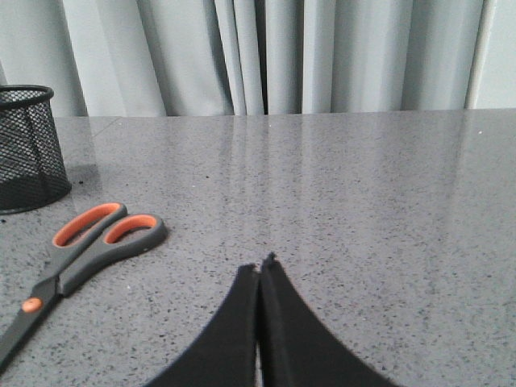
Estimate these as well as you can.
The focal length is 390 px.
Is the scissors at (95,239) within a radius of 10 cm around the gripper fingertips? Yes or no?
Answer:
no
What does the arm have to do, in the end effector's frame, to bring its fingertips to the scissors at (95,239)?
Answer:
left: 12.1 cm, down: 7.0 cm and forward: 16.5 cm
